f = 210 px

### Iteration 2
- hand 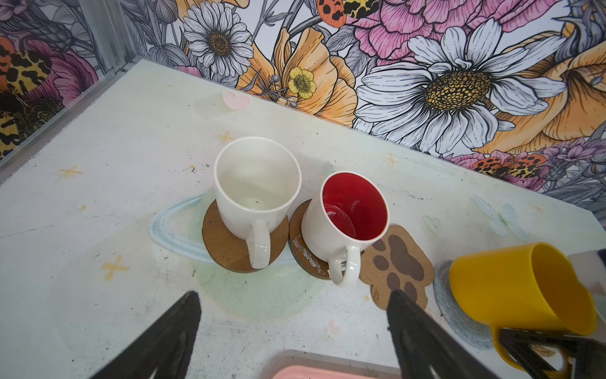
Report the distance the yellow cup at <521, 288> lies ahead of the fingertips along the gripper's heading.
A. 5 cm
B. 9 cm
B
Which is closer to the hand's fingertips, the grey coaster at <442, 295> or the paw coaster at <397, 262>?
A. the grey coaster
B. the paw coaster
B

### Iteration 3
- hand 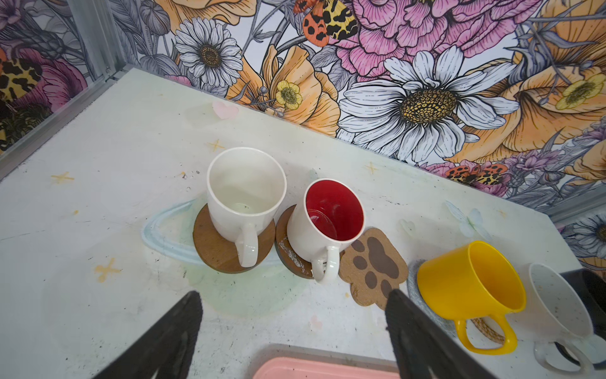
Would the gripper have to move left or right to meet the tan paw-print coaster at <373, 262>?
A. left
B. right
B
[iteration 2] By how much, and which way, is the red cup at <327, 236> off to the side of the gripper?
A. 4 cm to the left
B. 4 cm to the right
B
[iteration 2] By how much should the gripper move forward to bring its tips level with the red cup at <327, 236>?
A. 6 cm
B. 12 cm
B
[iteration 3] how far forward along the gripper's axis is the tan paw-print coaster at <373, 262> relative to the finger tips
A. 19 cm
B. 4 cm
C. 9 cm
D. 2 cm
A
